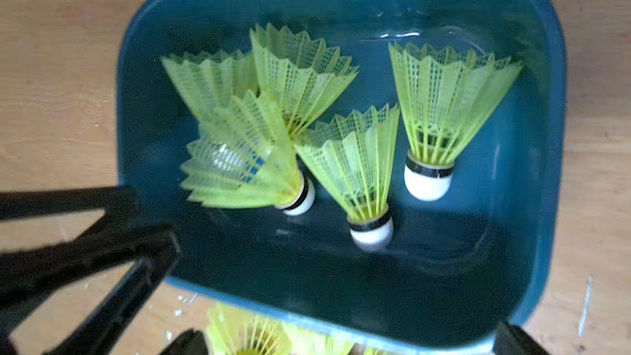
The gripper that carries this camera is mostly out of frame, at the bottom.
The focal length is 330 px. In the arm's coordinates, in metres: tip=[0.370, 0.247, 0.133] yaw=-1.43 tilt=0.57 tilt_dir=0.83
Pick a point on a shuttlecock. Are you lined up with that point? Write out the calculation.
Shuttlecock: pixel (453, 88)
Spot straight below the gripper: (413, 239)
Offset right in the image ~ 0.025 m
Offset up in the image ~ 0.077 m
Image right, in the arm's axes = (cos(yaw), sin(yaw)) = (cos(-1.43), sin(-1.43)) = (0.140, -0.990)
Image up, in the arm's axes = (-sin(yaw), cos(yaw)) = (0.990, 0.140)
Move = offset right * image right + offset up * image up = 0.025 * (0.140, -0.990) + 0.077 * (0.990, 0.140) = (0.080, -0.014) m
Target = tip + move = (0.370, 0.247) + (0.080, -0.014) = (0.450, 0.233) m
Distance to move = sqrt(0.080**2 + (-0.014)**2) = 0.081 m
Lined up (within 0.02 m)? 0.081 >= 0.02, so no
